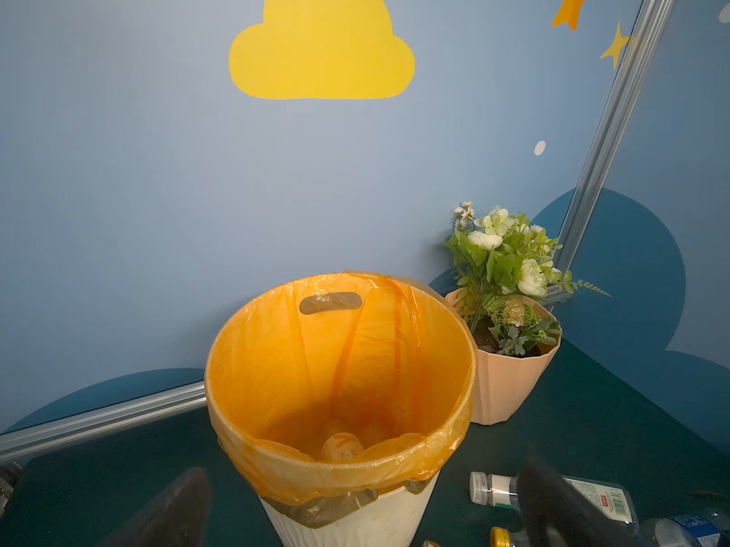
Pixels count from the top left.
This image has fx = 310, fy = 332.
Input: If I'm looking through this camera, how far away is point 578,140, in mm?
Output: 654 millimetres
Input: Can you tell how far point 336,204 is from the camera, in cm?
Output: 49.0 centimetres
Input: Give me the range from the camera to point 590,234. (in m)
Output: 0.726 metres
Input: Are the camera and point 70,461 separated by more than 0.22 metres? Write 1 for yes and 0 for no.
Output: 1
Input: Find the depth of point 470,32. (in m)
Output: 0.466 metres
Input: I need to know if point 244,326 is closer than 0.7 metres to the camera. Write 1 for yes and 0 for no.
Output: 1
